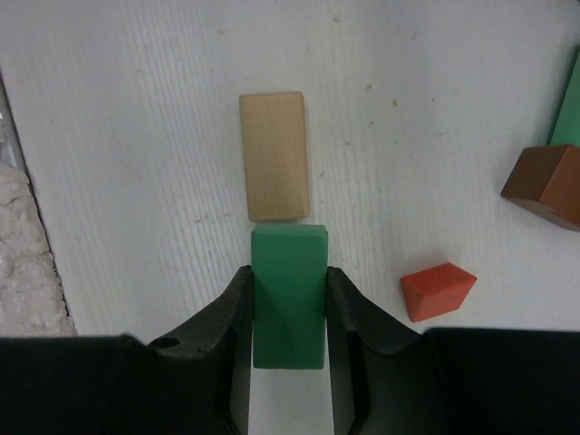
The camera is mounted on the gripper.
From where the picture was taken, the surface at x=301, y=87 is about 178 millimeters away.
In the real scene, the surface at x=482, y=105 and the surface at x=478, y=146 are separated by 21 millimeters, point to point.
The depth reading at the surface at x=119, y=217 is 180 millimeters.
